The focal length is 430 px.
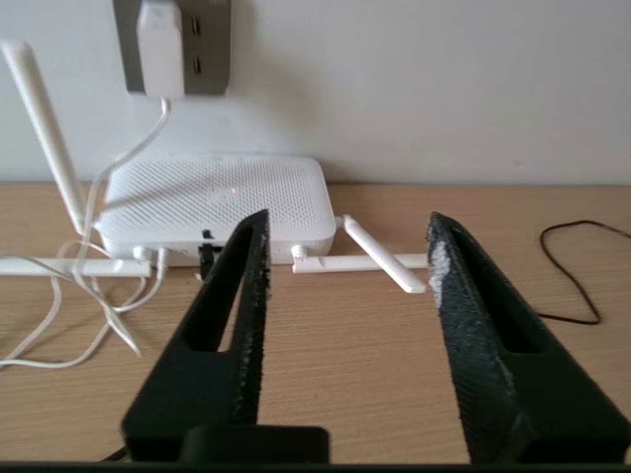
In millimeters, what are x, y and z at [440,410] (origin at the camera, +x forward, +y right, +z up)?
(331, 97, -136)

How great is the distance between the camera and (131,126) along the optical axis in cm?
40.3

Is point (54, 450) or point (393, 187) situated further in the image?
point (393, 187)

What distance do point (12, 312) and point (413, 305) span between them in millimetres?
343

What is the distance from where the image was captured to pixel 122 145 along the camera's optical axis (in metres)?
0.415

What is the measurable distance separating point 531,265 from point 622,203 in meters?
0.210

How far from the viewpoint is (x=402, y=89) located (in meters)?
0.427

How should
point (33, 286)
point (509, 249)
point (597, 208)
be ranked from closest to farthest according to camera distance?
1. point (33, 286)
2. point (509, 249)
3. point (597, 208)

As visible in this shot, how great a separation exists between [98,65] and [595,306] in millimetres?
527

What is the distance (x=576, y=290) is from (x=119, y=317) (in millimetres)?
454

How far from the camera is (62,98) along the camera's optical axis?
36.6 cm

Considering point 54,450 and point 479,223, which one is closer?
point 54,450

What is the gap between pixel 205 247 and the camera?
0.380 meters

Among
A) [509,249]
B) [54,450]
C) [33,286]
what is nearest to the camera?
[54,450]

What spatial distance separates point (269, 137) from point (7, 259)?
26.3 centimetres

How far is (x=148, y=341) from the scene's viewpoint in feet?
1.114

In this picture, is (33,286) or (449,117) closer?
(33,286)

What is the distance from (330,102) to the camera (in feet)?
1.387

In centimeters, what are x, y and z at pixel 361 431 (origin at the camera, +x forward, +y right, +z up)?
(31.1, 3.3, -14.3)

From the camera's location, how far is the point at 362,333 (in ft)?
1.223

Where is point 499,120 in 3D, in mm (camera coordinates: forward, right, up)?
(479, 204, 129)

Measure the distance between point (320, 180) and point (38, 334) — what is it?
0.290 m

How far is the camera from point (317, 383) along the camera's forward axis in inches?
13.12
